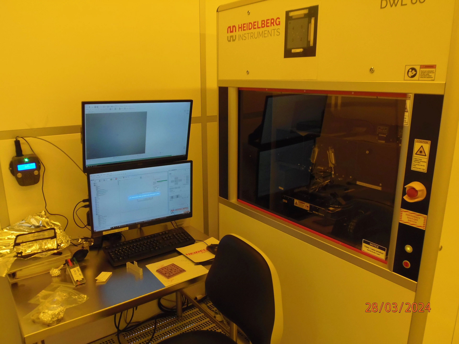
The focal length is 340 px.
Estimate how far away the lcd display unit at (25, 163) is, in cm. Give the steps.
Endpoints: (18, 139), (18, 184)
Real size ≈ 20.2 cm
Size in the image = 184 - 139 = 45 px
Distance from the camera = focal length × real size / size in the image = 340 × 20.2 / 45 = 152.6 cm
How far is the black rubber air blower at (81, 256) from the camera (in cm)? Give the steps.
Endpoints: (87, 249), (77, 261)
Real size ≈ 7.9 cm
Size in the image = √((87 - 77)² + (261 - 249)²) = 16 px
Distance from the camera = focal length × real size / size in the image = 340 × 7.9 / 16 = 167.9 cm
